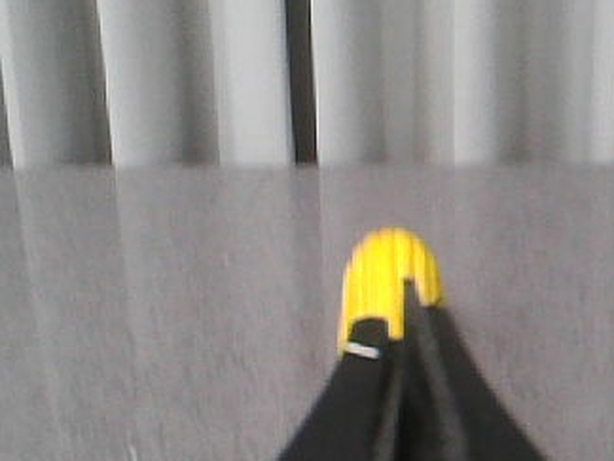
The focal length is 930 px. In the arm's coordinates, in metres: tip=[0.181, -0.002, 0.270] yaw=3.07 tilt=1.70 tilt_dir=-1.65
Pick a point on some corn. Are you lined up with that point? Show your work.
Corn: pixel (389, 270)
Where the gripper would land if lowered straight down: below the picture
Gap right in the picture ≈ -0.012 m
Gap up in the picture ≈ 0.311 m
Picture right, in the arm's axes = (cos(yaw), sin(yaw)) = (cos(3.07), sin(3.07)) = (-0.997, 0.072)
Picture up, in the arm's axes = (-sin(yaw), cos(yaw)) = (-0.072, -0.997)
Move = gap right · picture right + gap up · picture up = -0.012 · (-0.997, 0.072) + 0.311 · (-0.072, -0.997) = (-0.010, -0.311) m
Goal = tip + move = (0.181, -0.002) + (-0.010, -0.311) = (0.171, -0.313) m
Distance to move = √((-0.010)² + (-0.311)²) = 0.311 m
Lined up (within 0.02 m)? 0.311 ≥ 0.02, so no
